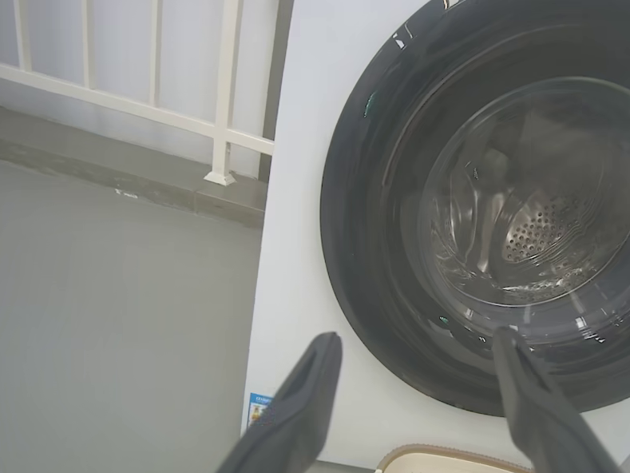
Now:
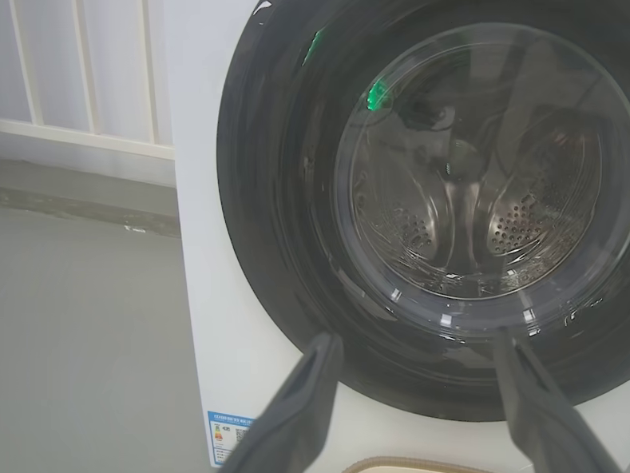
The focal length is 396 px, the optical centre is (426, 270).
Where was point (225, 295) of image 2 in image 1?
[294, 286]
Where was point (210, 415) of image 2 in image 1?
[252, 397]
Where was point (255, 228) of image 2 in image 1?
[349, 229]
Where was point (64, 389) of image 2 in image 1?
[69, 361]
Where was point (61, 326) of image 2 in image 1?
[55, 293]
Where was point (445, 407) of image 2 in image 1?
[484, 403]
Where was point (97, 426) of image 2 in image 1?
[110, 402]
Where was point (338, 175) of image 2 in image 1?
[427, 187]
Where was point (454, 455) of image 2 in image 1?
[474, 445]
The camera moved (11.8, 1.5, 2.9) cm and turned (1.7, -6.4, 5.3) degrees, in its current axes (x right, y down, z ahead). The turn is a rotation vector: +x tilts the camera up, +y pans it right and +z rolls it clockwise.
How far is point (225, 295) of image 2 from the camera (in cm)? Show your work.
Same point in image 1: (294, 286)
Lens distortion: small
Without the rotation = (294, 286) rotated by (-1.7, 6.4, -5.3) degrees = (344, 307)
Shift in x = 344 - 225 = 119 px
Pixels from centre = 344 - 426 = -82 px
Depth = (focal length * move right - pixels from centre * move ahead) / shift = (396 * 11.8 - (-82) * 2.9) / 119 = (4672.8 - (-237.8)) / 119 = 4910.6 / 119 = 41.3 cm
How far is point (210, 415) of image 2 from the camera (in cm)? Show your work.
Same point in image 1: (252, 397)
Lens distortion: small
Without the rotation = (252, 397) rotated by (-1.7, 6.4, -5.3) degrees = (313, 418)
Shift in x = 313 - 210 = 103 px
Pixels from centre = 313 - 426 = -113 px
Depth = (focal length * move right - pixels from centre * move ahead) / shift = (396 * 11.8 - (-113) * 2.9) / 103 = (4672.8 - (-327.7)) / 103 = 5000.5 / 103 = 48.5 cm
